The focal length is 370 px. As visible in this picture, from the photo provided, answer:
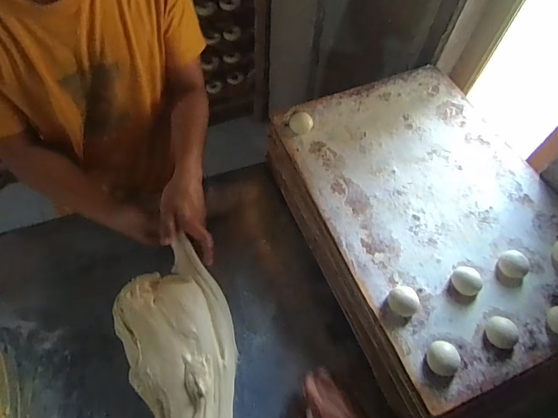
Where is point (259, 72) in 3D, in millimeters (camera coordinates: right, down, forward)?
(-92, -668, 1815)

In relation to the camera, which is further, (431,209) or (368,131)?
(368,131)

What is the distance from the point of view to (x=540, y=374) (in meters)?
1.049

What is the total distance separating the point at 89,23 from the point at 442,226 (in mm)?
672

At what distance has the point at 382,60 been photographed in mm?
1039

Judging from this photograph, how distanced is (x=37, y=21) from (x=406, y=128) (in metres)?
0.666

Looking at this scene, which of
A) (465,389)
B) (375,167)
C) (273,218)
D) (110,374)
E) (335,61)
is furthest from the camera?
(335,61)

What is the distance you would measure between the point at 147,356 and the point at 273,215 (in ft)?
1.181

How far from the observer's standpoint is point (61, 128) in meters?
0.669

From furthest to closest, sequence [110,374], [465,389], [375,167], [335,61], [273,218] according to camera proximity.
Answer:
[335,61], [273,218], [375,167], [110,374], [465,389]

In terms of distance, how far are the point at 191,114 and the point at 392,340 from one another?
52.6 cm

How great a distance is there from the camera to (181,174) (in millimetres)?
670

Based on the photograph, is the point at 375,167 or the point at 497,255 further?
the point at 375,167

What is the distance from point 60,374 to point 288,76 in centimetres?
167.1

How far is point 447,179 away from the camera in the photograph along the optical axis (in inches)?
27.65

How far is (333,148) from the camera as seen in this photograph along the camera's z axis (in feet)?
2.413

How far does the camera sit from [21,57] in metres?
0.564

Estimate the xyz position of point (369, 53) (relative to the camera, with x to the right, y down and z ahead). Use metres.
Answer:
(0.263, -0.450, 1.075)

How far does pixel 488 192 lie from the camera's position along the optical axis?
0.696 meters

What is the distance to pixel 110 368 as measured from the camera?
0.627 meters

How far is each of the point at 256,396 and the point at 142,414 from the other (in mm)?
186

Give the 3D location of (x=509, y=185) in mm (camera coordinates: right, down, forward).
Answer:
(436, -44, 708)
